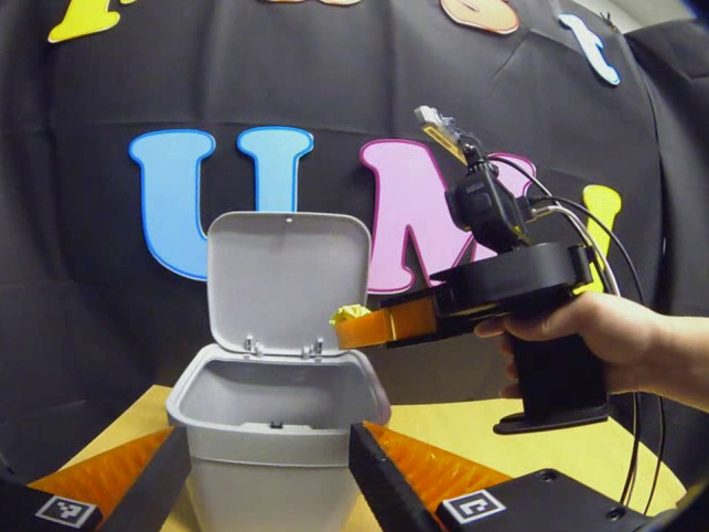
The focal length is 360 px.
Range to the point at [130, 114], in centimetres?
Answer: Looks like 49.4 centimetres.
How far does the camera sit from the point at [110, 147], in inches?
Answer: Approximately 19.8 inches.
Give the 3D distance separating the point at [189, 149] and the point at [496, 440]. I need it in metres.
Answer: 0.911 metres or so.
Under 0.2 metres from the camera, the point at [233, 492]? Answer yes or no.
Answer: No
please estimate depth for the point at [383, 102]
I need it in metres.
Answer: 0.586 metres.
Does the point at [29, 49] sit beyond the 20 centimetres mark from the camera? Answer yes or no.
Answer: Yes
